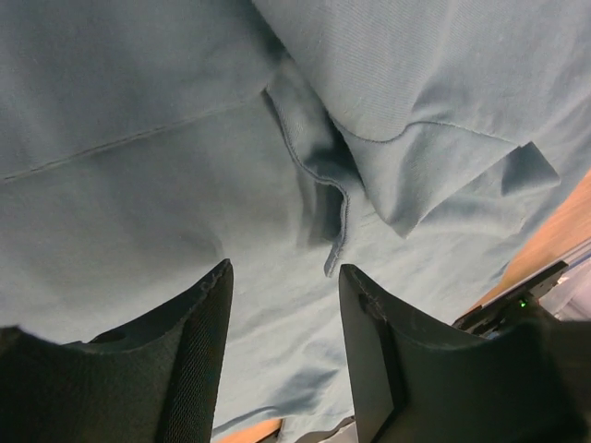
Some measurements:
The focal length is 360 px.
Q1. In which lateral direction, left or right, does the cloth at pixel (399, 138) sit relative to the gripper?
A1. Looks like right.

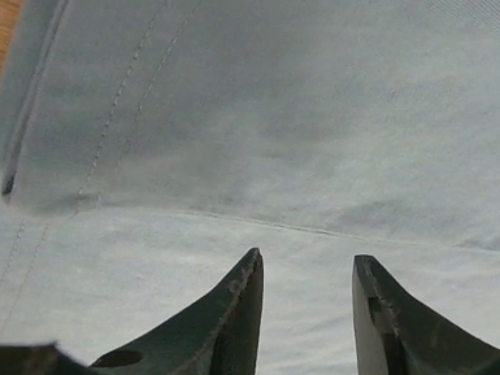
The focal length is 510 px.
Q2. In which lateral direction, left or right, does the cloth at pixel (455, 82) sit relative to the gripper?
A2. Looks like right.

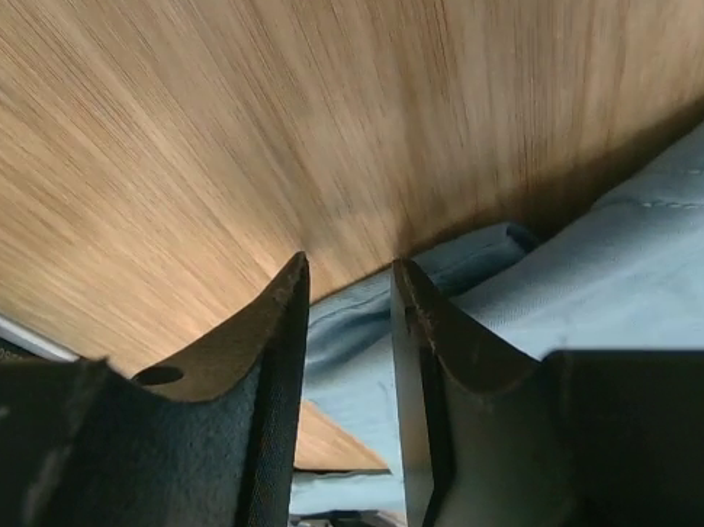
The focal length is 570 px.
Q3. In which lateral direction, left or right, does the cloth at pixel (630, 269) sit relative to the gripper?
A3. Looks like right.

